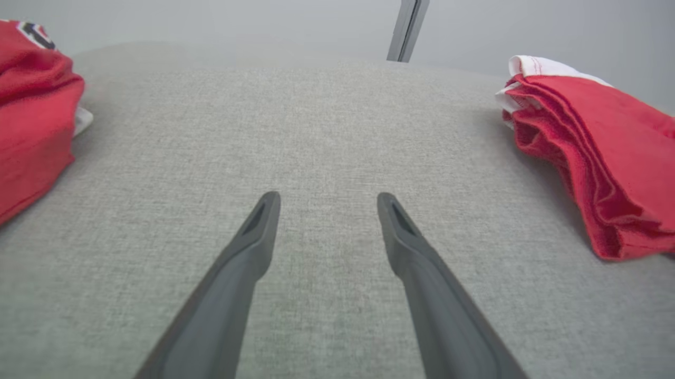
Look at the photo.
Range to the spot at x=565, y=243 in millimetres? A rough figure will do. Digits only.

152

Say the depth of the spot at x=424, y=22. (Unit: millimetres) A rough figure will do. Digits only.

588

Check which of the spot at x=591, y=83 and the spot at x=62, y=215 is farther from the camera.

spot at x=591, y=83

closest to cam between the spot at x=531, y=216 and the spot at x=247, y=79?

spot at x=531, y=216

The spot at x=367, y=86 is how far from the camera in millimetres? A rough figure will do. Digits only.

264

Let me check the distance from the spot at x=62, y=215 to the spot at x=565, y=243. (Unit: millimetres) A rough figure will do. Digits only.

287

